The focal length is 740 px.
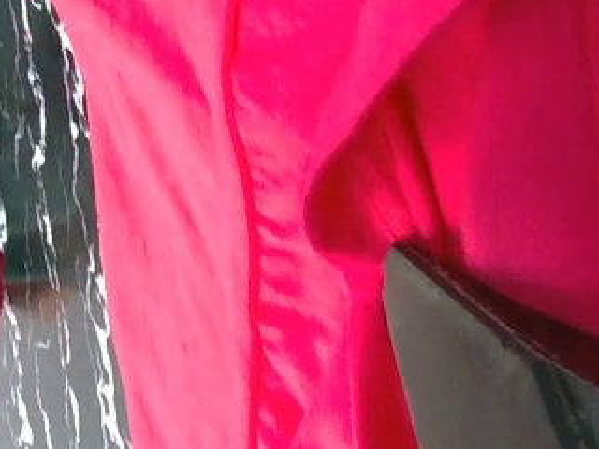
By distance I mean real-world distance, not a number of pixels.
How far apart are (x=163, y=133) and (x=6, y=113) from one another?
21.5 cm

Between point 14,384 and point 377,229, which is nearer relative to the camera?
point 377,229

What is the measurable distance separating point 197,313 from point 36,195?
0.609 feet

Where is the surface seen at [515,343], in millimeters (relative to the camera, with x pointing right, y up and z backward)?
(26, -15, -97)

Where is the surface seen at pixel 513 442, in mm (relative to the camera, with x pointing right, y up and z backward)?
(26, -27, -97)

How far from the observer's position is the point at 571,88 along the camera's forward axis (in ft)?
0.33

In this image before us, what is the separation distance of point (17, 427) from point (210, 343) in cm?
36.7

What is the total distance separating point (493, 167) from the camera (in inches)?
4.36

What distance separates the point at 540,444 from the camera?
0.09 metres

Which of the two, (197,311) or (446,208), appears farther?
(197,311)

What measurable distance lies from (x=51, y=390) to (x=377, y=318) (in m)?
0.33

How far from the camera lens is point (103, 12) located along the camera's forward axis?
0.647 ft

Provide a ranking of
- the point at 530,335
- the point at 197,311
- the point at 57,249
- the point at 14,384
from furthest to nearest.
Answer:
the point at 14,384 → the point at 57,249 → the point at 197,311 → the point at 530,335

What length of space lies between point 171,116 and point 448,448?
0.11 metres

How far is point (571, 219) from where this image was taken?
0.346 ft

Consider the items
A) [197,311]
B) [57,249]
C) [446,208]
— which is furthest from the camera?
[57,249]

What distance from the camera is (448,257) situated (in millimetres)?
132

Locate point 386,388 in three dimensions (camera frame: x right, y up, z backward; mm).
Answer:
(16, -30, -142)

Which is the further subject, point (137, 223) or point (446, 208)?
point (137, 223)

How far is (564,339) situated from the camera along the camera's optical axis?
9.9 cm

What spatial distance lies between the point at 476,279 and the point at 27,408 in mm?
433

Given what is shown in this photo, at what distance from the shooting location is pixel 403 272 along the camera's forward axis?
5.55 inches

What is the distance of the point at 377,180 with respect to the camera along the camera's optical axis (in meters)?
0.13
